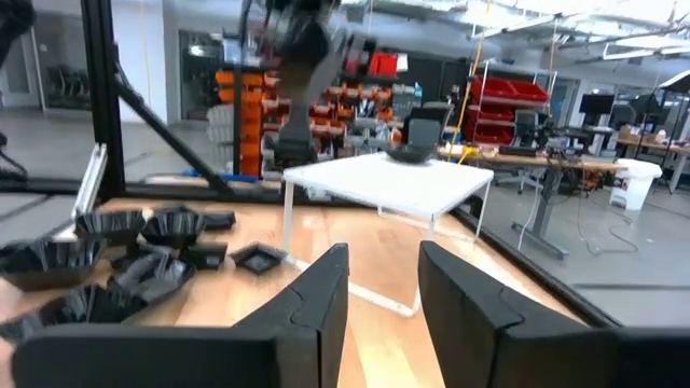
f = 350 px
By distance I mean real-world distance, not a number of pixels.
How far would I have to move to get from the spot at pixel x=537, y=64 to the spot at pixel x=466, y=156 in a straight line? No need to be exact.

About 344 centimetres.

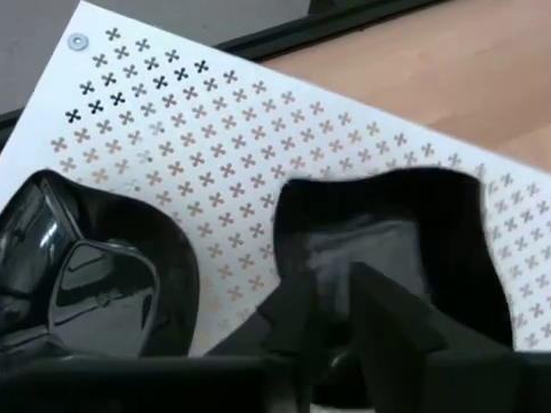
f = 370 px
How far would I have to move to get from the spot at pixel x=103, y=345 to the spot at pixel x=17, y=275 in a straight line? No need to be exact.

About 4 centimetres.

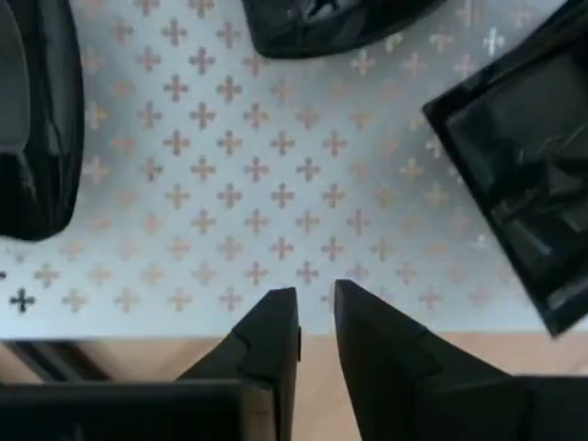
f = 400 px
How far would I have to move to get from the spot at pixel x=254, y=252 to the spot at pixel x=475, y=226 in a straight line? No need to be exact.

About 7 centimetres.

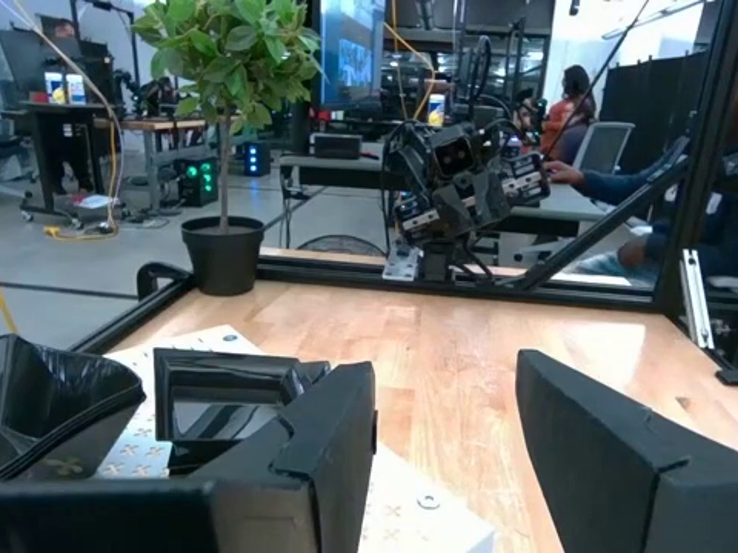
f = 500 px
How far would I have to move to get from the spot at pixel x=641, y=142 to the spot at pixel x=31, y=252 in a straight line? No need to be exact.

About 419 centimetres.

